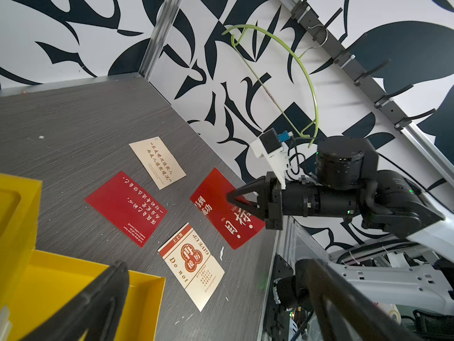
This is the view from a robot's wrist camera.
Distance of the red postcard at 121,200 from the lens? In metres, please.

0.410

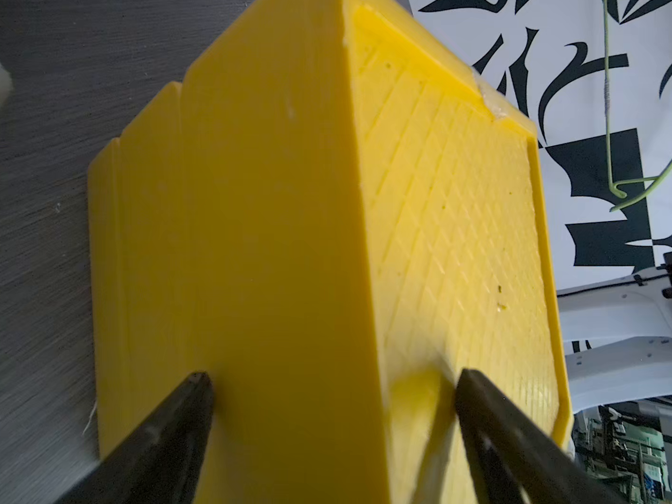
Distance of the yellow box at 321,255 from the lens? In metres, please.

0.072

